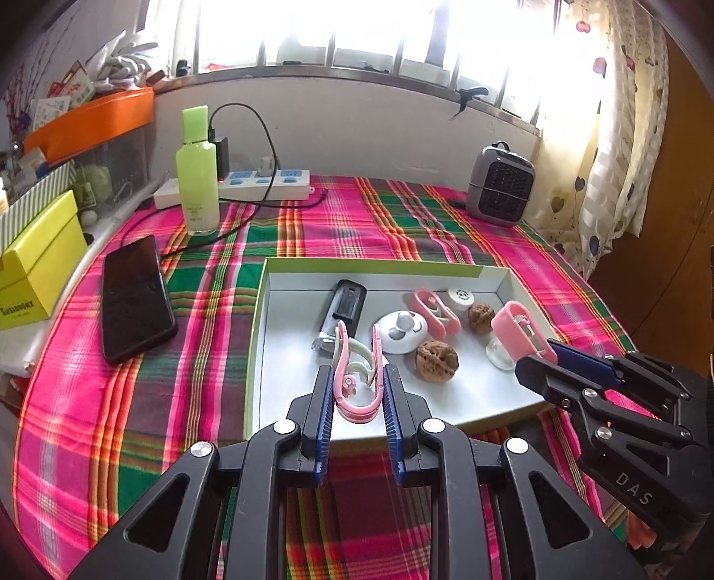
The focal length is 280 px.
Prompt: please estimate depth for point (157,184)
Give it in cm.
Response: It's about 42.6 centimeters away.

Prompt: please estimate depth for point (512,319)
Give it in cm.
Response: It's about 13.7 centimeters away.

Prompt: please estimate depth for point (239,435)
Give it in cm.
Response: It's about 14.2 centimeters away.

Prompt: please estimate depth for point (424,511)
Give it in cm.
Response: It's about 12.3 centimeters away.

Prompt: please estimate depth for point (313,509)
Give it in cm.
Response: It's about 11.9 centimeters away.

